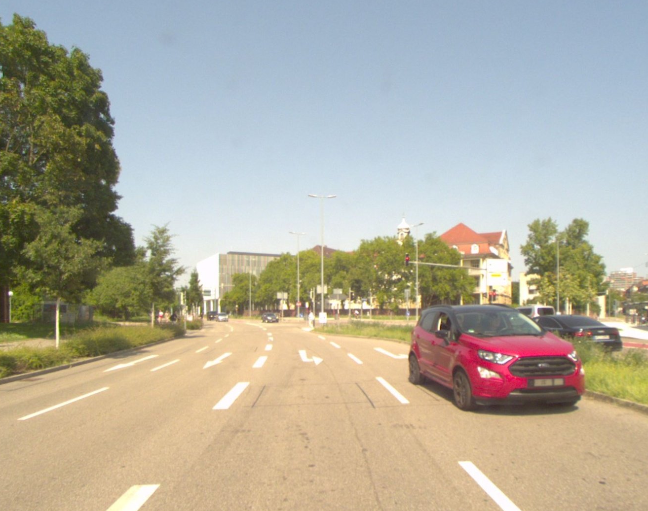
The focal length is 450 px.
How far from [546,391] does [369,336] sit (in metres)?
17.9

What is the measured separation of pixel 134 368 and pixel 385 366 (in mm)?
7923

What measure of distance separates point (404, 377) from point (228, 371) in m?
5.16

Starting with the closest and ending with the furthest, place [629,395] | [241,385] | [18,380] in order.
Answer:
1. [629,395]
2. [241,385]
3. [18,380]

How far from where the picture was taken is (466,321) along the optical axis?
7973mm

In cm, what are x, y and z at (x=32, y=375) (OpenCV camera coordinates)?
(-820, 339, 1217)

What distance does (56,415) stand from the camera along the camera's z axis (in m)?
7.53

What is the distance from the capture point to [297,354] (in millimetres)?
17287

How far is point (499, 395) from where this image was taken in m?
6.16

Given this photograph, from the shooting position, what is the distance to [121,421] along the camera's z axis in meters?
6.90

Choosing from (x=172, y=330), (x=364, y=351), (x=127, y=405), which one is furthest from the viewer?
(x=172, y=330)

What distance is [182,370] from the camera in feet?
43.5

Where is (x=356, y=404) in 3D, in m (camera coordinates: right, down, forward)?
(0.57, 2.64, 7.69)

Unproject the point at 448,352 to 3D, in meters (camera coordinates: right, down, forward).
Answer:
(2.02, 1.58, 7.16)

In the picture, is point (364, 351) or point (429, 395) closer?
point (429, 395)

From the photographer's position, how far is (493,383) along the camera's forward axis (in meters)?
6.15

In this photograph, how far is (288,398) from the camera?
8410 mm

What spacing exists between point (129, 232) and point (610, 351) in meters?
26.6

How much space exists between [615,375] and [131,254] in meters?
27.5

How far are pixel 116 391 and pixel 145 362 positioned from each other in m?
5.80

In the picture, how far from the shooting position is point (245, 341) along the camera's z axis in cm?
2498

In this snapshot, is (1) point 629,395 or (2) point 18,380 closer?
(1) point 629,395
